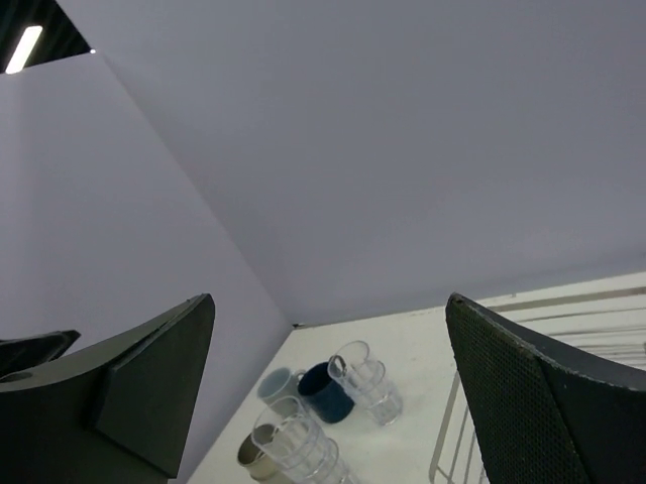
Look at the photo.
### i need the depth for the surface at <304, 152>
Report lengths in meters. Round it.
It's roughly 0.88 meters from the lens.

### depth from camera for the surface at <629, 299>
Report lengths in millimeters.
The depth is 645 millimeters.

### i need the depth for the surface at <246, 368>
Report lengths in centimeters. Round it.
Roughly 109 centimeters from the viewpoint.

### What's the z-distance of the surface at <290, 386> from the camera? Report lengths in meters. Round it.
About 0.80 meters from the camera.

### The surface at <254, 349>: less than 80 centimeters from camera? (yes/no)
no

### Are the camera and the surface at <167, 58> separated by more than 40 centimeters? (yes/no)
yes

